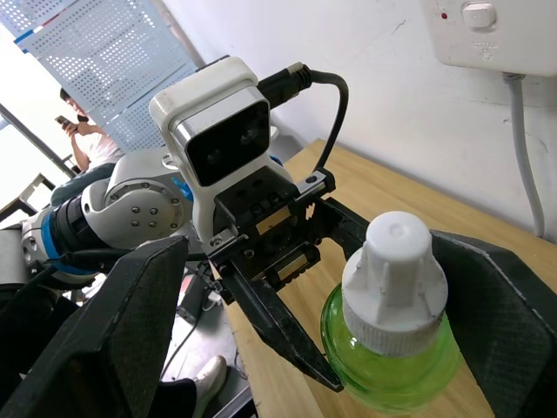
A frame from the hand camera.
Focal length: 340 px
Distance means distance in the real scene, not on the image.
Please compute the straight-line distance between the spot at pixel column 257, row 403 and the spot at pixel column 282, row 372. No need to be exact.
0.04m.

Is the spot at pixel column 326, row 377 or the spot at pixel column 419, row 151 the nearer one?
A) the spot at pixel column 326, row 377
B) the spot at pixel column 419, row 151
A

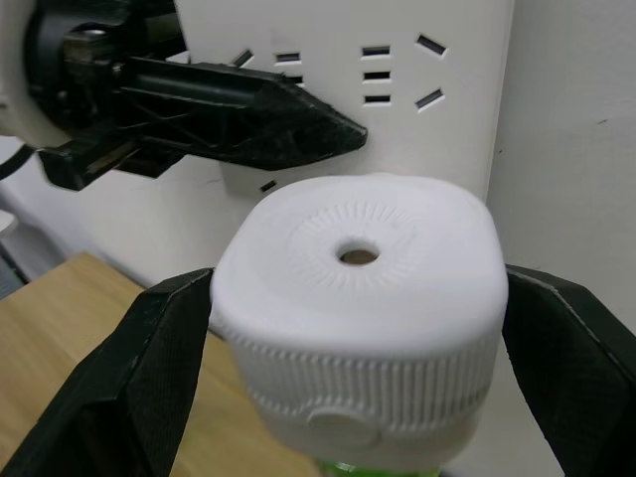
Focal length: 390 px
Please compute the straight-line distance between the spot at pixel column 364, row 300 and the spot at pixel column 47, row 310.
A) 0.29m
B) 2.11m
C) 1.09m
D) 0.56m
D

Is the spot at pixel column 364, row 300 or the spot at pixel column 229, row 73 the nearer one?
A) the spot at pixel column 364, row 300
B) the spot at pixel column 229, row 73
A

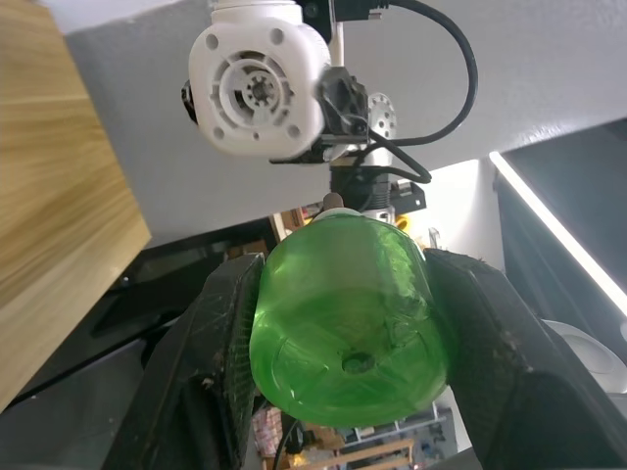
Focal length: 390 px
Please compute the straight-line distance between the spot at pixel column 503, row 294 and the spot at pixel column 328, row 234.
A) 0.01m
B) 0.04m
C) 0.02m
B

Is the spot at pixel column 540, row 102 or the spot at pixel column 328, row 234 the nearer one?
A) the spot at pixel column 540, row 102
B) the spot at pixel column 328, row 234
B

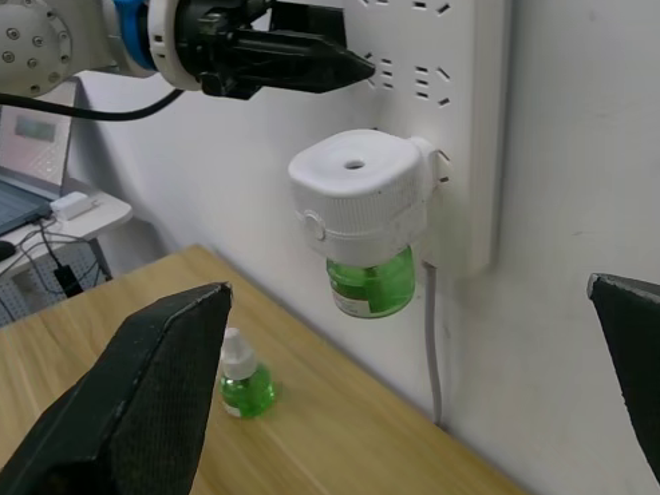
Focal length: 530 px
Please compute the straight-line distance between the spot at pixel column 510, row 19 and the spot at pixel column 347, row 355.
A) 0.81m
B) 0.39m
B

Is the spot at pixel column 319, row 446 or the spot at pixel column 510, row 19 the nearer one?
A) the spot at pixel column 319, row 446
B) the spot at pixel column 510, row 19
B

